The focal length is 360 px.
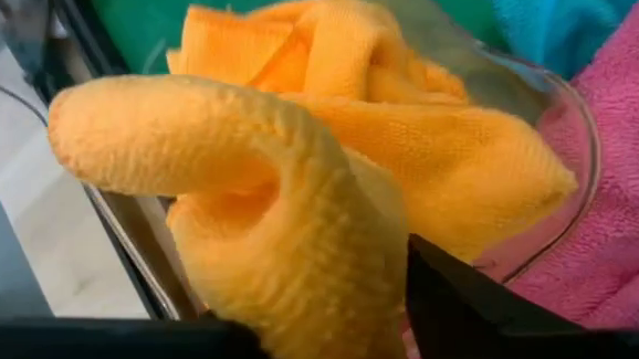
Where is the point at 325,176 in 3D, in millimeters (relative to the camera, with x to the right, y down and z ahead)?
(1, -1, 64)

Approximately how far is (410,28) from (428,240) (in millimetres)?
134

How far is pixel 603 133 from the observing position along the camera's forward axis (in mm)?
143

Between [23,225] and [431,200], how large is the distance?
14.68 inches

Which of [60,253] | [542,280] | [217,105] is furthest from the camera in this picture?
[60,253]

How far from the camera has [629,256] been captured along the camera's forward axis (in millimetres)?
135

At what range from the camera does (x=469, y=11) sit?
0.198 metres

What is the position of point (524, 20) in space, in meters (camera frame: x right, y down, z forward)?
(0.088, -0.068, 0.154)

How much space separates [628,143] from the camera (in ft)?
0.450

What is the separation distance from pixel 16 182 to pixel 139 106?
35.9 centimetres

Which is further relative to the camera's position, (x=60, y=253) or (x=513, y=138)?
(x=60, y=253)

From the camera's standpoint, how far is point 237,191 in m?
0.073

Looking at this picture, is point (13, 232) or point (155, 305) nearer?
point (155, 305)

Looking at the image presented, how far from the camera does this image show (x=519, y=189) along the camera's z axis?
0.106 meters

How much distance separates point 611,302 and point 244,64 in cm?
17.3

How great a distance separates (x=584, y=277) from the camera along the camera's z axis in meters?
0.141

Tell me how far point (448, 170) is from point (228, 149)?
0.073 meters

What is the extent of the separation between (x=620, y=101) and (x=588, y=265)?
2.58 inches

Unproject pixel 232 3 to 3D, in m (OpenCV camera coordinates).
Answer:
(-0.060, -0.121, 0.248)

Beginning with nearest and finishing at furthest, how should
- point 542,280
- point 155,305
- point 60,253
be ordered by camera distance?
point 542,280
point 155,305
point 60,253

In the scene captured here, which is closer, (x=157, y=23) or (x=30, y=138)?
(x=157, y=23)

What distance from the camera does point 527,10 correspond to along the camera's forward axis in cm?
15.4

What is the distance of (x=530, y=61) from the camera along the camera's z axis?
0.515ft
